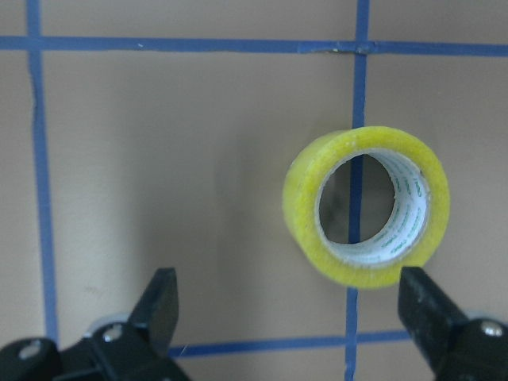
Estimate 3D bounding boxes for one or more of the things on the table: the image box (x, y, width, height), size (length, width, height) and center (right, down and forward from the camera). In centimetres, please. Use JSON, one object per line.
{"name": "yellow tape roll", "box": [283, 126, 167, 162], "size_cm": [11.0, 10.7, 4.9], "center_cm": [7.8, 1.0, 27.4]}

